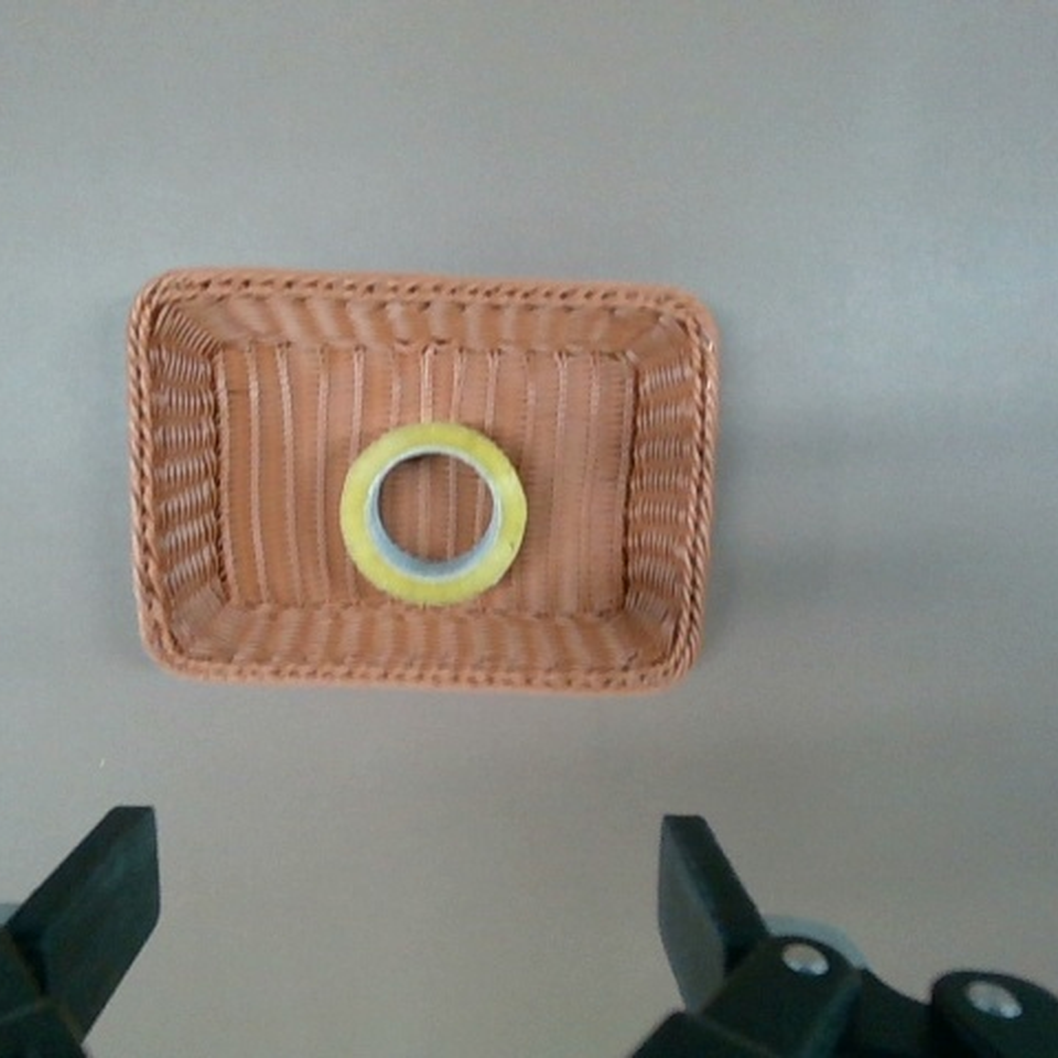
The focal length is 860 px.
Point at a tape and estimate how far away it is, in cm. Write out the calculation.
Position in the image: (426, 583)
Edge pixels: (340, 514), (525, 514)
Size in the image = 525 − 340 = 185 px
Physical size ≈ 11.6 cm
Depth = focal length × physical size / size in the image = 860 × 11.6 / 185 = 53.9 cm
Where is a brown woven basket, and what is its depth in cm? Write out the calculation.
Position in the image: (270, 375)
Edge pixels: (133, 471), (712, 490)
Size in the image = √((712 − 133)² + (490 − 471)²) = 579 px
Physical size ≈ 34.8 cm
Depth = focal length × physical size / size in the image = 860 × 34.8 / 579 = 51.7 cm
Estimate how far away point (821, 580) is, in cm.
58.1
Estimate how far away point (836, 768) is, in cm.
60.2
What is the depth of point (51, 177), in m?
0.535
